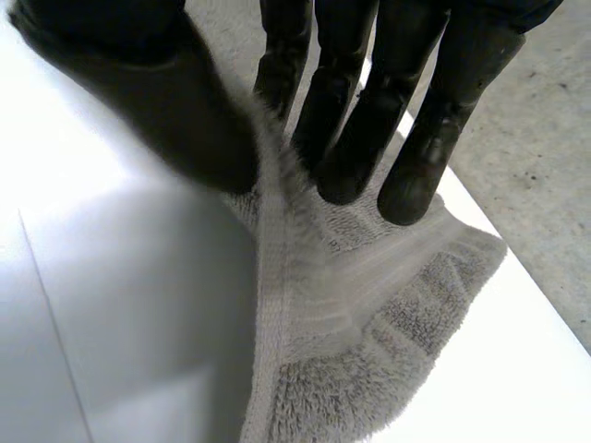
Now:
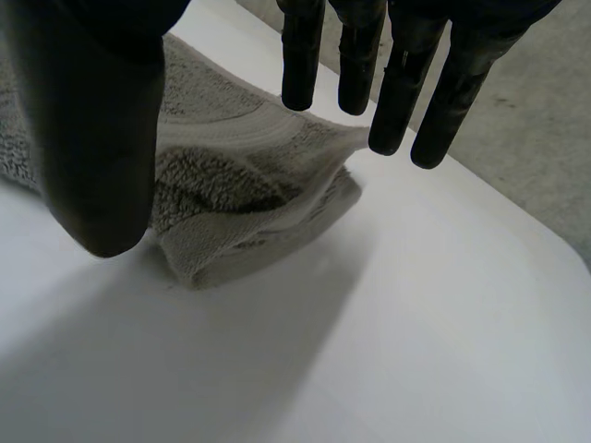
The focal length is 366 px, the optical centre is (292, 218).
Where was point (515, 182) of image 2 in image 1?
out of view
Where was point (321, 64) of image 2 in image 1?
[452, 171]
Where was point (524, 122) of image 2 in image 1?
out of view
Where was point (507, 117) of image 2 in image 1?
out of view
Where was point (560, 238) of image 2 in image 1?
out of view
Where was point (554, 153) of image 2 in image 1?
out of view
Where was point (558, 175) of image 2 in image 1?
out of view
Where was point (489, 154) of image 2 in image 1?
out of view
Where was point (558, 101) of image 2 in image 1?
out of view
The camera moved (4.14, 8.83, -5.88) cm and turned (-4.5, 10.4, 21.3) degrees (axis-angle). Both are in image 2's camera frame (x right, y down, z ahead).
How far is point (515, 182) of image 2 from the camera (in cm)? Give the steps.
In image 1: out of view, so can't triangulate
Depth ≈ 57.8 cm
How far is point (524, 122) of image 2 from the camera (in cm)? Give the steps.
In image 1: out of view, so can't triangulate
Depth ≈ 54.3 cm
